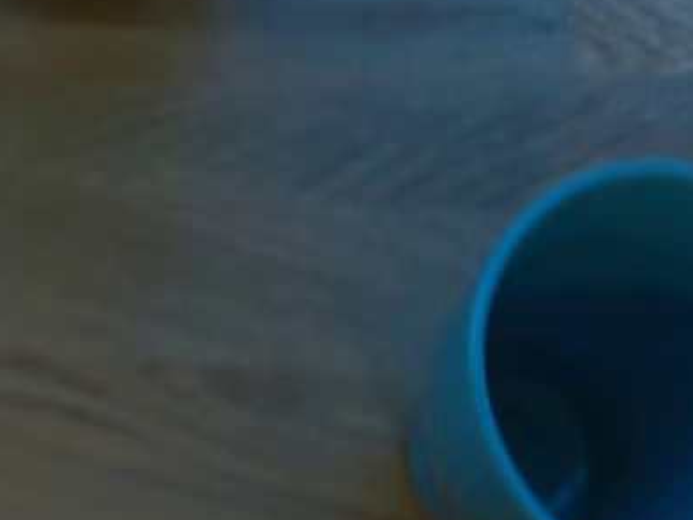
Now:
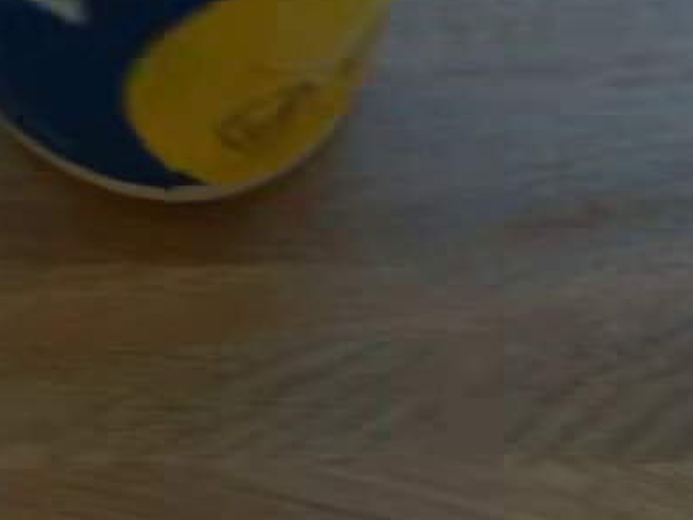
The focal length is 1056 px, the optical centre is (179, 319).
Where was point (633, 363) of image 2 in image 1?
[425, 133]
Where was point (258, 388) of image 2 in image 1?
[121, 123]
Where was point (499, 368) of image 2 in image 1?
[316, 127]
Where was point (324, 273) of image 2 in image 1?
[186, 40]
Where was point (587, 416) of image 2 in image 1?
[381, 169]
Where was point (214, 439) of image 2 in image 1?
[80, 157]
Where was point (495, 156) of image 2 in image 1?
out of view
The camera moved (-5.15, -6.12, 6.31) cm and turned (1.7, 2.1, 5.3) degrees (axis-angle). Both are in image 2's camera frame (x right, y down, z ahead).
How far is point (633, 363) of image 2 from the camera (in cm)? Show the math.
Match in image 1: (425, 133)
Lens distortion: small
With the camera's turn undone = (425, 133) rotated by (-1.7, -2.1, -5.3) degrees = (367, 147)
Disparity in x = 367 - 633 = -266 px
Pixels from centre = 367 - 179 = 188 px
Depth = (focal length · move right - pixels from centre · move ahead) / disparity = (1056 · (-5.15) - 188 · 6.31) / (-266) = (-5438.4 - 1186.28) / (-266) = -6624.68 / (-266) = 24.9 cm
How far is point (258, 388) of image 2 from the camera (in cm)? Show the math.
Match in image 1: (121, 123)
Lens distortion: small
With the camera's turn undone = (121, 123) rotated by (-1.7, -2.1, -5.3) degrees = (66, 163)
Disparity in y = 163 - 388 = -225 px
Pixels from centre = 163 - 319 = -156 px
Depth = (focal length · move down - pixels from centre · move ahead) / disparity = (1056 · (-6.12) - (-156) · 6.31) / (-225) = (-6462.72 - (-984.36)) / (-225) = -5478.36 / (-225) = 24.3 cm
